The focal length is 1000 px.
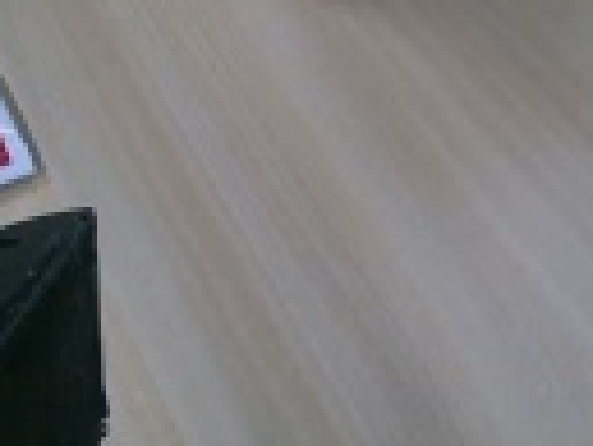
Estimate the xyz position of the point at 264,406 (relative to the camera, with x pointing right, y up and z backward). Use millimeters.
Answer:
(-6, -38, -207)

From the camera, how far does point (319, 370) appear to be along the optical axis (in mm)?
210

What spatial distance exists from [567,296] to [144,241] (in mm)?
93

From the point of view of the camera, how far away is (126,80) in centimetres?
24.1

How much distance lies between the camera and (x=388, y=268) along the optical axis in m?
0.218

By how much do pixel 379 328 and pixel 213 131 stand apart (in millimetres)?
61

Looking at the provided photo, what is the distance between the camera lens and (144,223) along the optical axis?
0.739ft

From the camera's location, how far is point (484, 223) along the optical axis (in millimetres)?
222

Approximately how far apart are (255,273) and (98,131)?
5.2 cm

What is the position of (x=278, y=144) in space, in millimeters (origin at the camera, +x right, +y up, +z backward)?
(-4, 18, -232)

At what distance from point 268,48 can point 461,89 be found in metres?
0.048

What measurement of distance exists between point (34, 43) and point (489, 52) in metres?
0.111

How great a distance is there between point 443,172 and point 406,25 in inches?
1.62

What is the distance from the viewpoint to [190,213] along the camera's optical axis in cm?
22.6

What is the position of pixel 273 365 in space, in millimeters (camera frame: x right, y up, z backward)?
(-5, -30, -210)

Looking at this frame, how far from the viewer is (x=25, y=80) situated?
0.795 ft

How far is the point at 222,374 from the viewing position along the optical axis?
0.210 metres

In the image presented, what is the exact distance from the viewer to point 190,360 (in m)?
0.212
